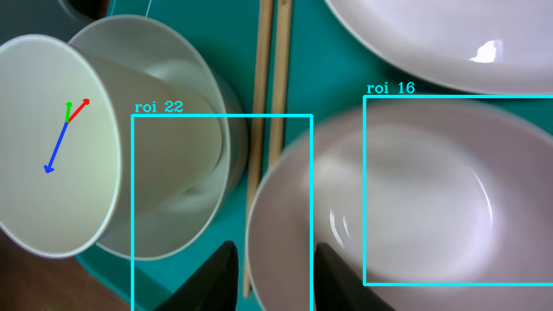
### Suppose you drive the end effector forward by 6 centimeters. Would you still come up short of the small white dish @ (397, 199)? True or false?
false

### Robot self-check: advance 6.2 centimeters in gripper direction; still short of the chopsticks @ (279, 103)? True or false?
true

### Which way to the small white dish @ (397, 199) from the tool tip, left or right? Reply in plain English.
The small white dish @ (397, 199)? right.

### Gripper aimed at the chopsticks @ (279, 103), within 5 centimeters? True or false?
true

